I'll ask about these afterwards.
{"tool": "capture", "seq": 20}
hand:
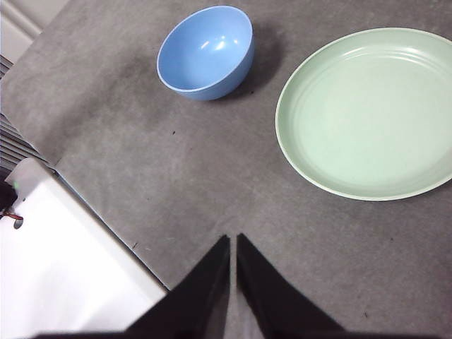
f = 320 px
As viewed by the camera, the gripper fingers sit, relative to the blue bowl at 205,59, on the right.
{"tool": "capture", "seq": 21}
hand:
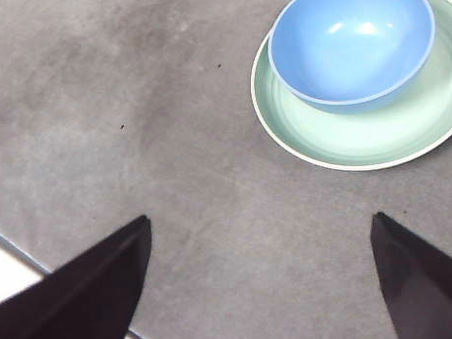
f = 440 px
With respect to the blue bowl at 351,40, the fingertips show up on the left side of the frame.
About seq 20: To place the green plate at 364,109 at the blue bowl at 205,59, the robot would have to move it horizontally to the left in the image.
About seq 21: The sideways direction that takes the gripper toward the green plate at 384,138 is right.
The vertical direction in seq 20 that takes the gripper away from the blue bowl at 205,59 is down.
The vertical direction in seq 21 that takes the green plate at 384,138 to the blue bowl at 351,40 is up.
